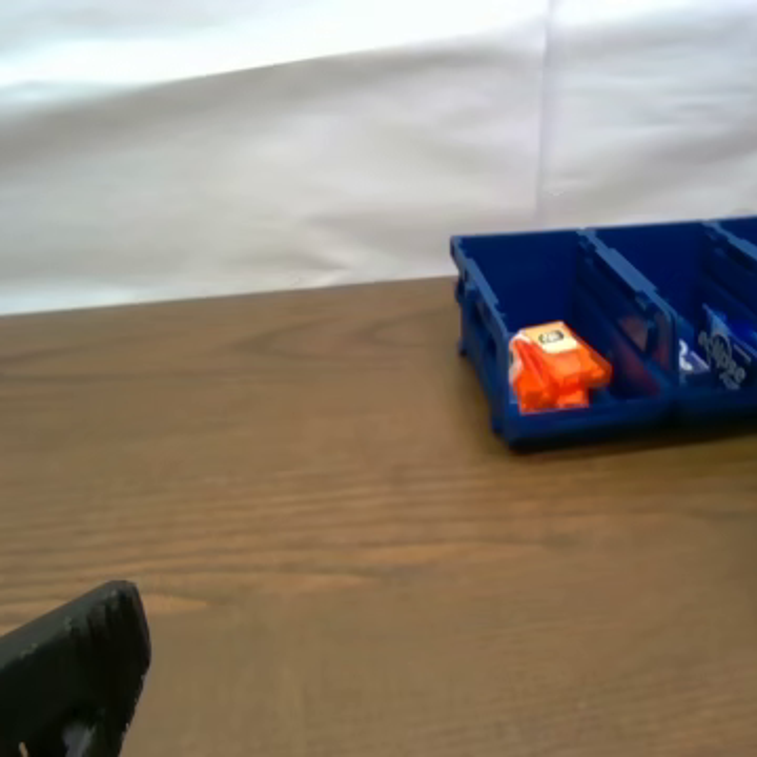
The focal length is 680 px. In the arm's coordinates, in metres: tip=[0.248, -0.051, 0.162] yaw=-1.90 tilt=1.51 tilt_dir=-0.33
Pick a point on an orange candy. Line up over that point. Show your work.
Orange candy: pixel (562, 369)
Going straight down, the gripper lands: below the picture
Offset right in the picture ~ 0.043 m
Offset up in the picture ~ 0.294 m
Picture right, in the arm's axes = (cos(yaw), sin(yaw)) = (cos(-1.90), sin(-1.90)) = (-0.323, -0.946)
Picture up, in the arm's axes = (-sin(yaw), cos(yaw)) = (0.946, -0.323)
Move = offset right * picture right + offset up * picture up = 0.043 * (-0.323, -0.946) + 0.294 * (0.946, -0.323) = (0.264, -0.136) m
New position = tip + move = (0.248, -0.051) + (0.264, -0.136) = (0.512, -0.187) m
Distance to move = sqrt(0.264**2 + (-0.136)**2) = 0.297 m
Already lined up (within 0.02 m)? 0.297 >= 0.02, so no
